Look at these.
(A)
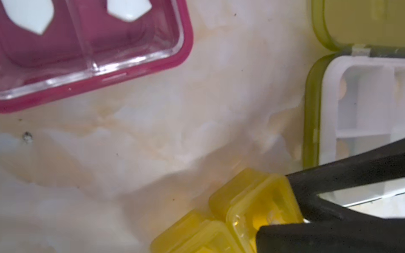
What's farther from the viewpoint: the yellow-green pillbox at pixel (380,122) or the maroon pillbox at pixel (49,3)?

The yellow-green pillbox is deeper.

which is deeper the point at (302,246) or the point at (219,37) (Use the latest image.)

The point at (219,37), by depth.

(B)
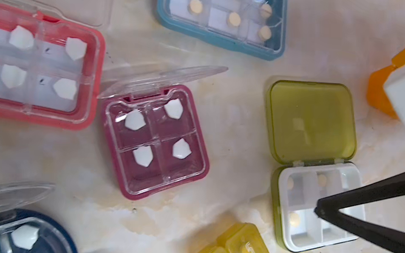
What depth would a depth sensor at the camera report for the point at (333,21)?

31.5 cm.

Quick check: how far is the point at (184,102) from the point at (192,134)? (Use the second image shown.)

Straight line: 2.4 cm.

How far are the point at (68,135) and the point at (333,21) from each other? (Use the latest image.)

I get 27.9 cm.

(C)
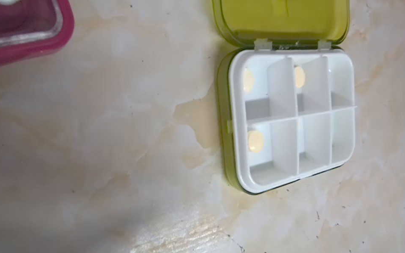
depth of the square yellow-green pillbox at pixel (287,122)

I'd say 15.4 cm.

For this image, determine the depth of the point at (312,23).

18.2 cm, roughly.

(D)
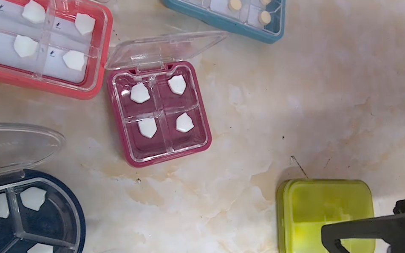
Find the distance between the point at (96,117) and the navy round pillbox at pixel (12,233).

It's about 8.7 cm.

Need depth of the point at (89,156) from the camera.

I'd say 19.8 cm.

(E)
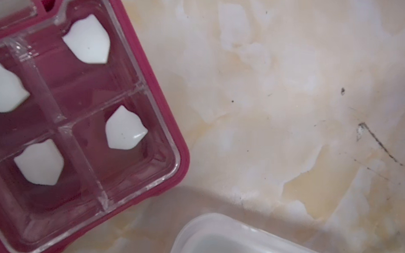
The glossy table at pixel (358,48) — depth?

13.7 cm or so.

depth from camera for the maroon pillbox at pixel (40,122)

9.1 cm from the camera.

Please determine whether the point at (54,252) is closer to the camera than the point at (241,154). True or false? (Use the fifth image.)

True

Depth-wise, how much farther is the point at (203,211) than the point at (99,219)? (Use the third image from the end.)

I'd say 2.7 cm.

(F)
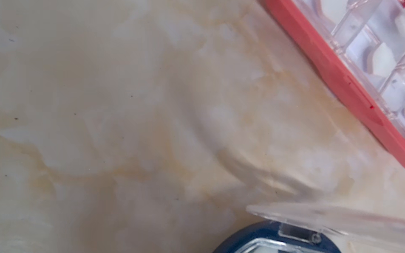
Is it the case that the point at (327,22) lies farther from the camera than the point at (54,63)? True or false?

True

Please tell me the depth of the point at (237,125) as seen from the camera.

About 11.6 cm from the camera.

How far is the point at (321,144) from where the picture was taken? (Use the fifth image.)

It's about 13.3 cm away.

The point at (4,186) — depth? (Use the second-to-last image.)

I'd estimate 8.6 cm.

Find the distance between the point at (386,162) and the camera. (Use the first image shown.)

10.2 cm or so.

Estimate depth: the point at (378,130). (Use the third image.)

I'd say 23.0 cm.

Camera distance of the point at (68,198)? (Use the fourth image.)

It's roughly 17.3 cm from the lens.

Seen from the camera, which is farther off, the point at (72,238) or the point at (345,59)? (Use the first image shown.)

The point at (345,59), I'd say.

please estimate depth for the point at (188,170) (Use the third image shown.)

That's 13.8 cm.

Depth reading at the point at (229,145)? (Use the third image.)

About 14.2 cm.

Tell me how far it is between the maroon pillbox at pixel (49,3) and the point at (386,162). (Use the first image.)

Estimated: 11.9 cm.

